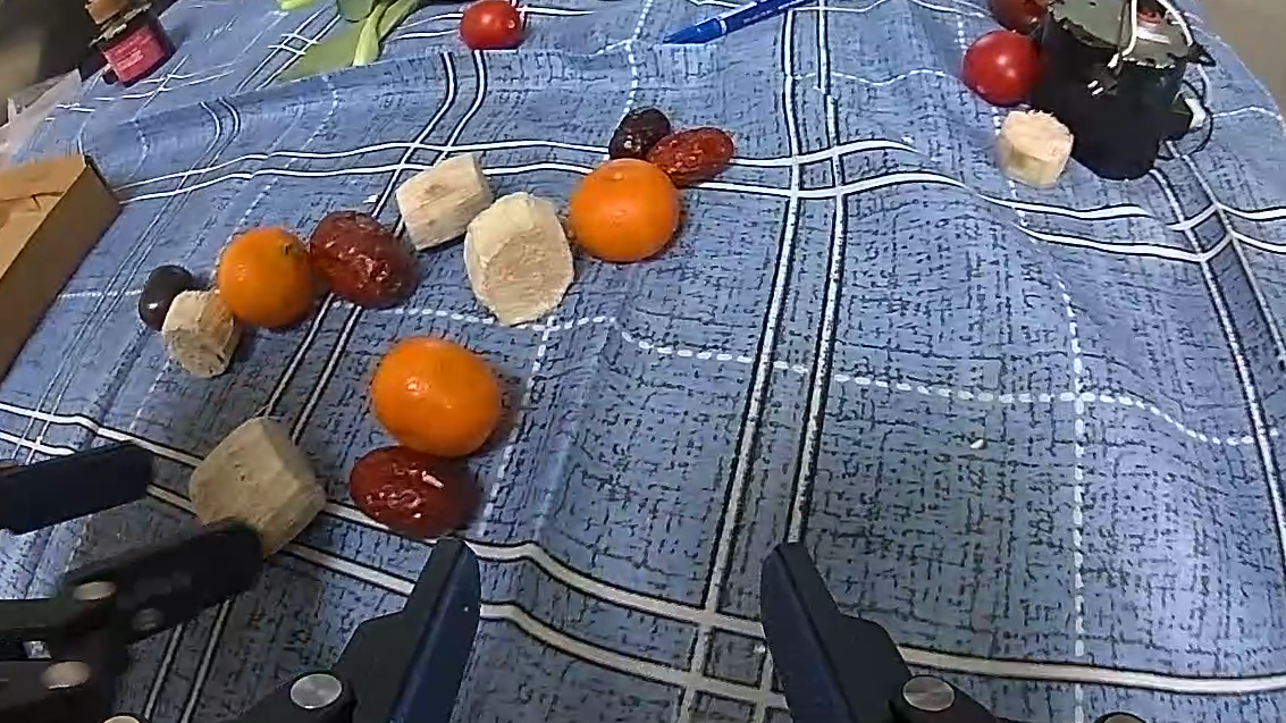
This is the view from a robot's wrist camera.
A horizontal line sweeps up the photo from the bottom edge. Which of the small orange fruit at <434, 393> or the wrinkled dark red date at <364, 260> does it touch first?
the small orange fruit
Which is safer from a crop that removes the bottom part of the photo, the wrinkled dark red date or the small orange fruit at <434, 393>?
the wrinkled dark red date
